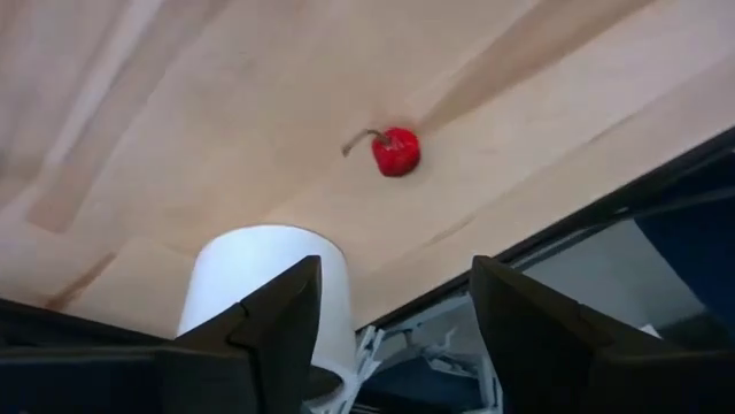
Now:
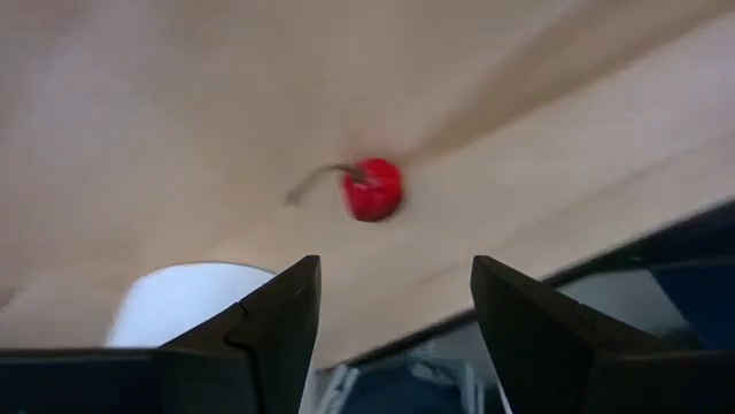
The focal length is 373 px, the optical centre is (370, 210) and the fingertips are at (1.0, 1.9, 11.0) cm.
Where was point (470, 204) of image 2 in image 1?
[474, 162]
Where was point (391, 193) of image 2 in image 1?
[410, 154]
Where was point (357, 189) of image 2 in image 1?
[384, 151]
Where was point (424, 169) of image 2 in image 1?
[436, 133]
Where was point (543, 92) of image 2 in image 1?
[529, 63]
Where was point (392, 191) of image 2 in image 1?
[412, 153]
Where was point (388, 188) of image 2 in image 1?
[408, 150]
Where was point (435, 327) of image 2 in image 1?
[449, 286]
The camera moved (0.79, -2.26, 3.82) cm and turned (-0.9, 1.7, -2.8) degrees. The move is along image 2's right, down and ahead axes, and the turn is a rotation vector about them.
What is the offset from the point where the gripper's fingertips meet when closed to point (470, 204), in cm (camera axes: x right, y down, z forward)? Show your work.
In image 1: (474, 162)
Lens distortion: small
With the camera's turn undone = (474, 162) rotated by (0.9, -1.7, 2.8) degrees = (465, 161)
Shift in y = 161 - 204 = -43 px
Pixels from centre = 161 - 210 = -49 px
Depth = (focal length · move down - pixels from centre · move ahead) / shift = (373 · (-2.26) - (-49) · 3.82) / (-43) = (-842.98 - (-187.18)) / (-43) = -655.8 / (-43) = 15.3 cm
Right of the camera = (x - centre x) · depth / focal length = (470 - 370) · 15.3 / 373 = 4.1 cm
Down from the camera = (y - centre y) · depth / focal length = (204 - 210) · 15.3 / 373 = -0.2 cm
From the fingertips = (right, down, depth) - fingertips = (4.1, -0.2, 15.3) - (1.0, 1.9, 11.0) = (3.1, -2.1, 4.3) cm
Between the fingers? no
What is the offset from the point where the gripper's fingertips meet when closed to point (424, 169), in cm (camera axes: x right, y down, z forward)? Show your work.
In image 1: (436, 133)
Lens distortion: small
With the camera's turn undone = (436, 133) rotated by (0.9, -1.7, 2.8) degrees = (429, 130)
Shift in y = 130 - 169 = -39 px
Pixels from centre = 130 - 210 = -80 px
Depth = (focal length · move down - pixels from centre · move ahead) / shift = (373 · (-2.26) - (-80) · 3.82) / (-39) = (-842.98 - (-305.6)) / (-39) = -537.38 / (-39) = 13.8 cm
Right of the camera = (x - centre x) · depth / focal length = (424 - 370) · 13.8 / 373 = 2.0 cm
Down from the camera = (y - centre y) · depth / focal length = (169 - 210) · 13.8 / 373 = -1.5 cm
From the fingertips = (right, down, depth) - fingertips = (2.0, -1.5, 13.8) - (1.0, 1.9, 11.0) = (1.0, -3.4, 2.8) cm
Between the fingers? no
